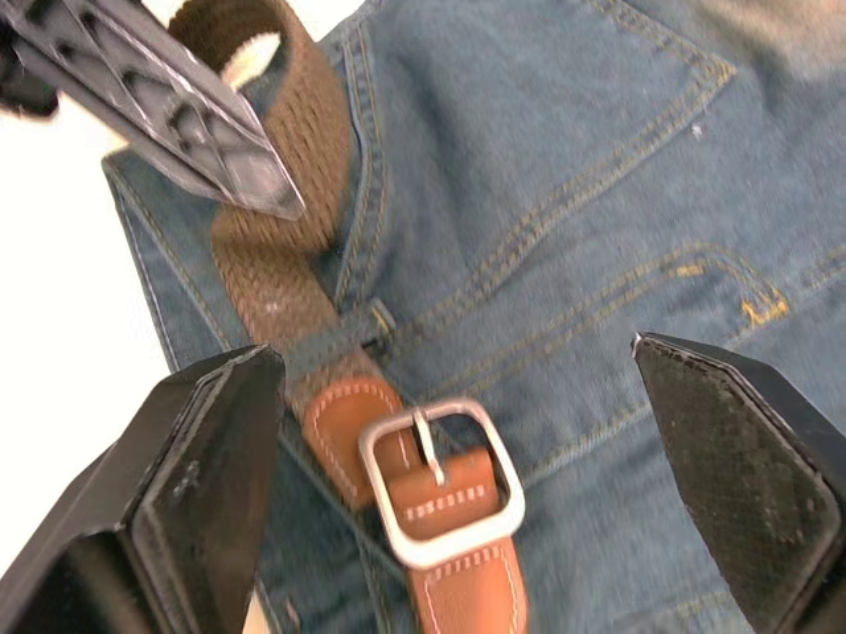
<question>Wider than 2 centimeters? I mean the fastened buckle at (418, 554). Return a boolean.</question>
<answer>true</answer>
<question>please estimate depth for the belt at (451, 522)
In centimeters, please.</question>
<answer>Around 14.7 centimeters.</answer>
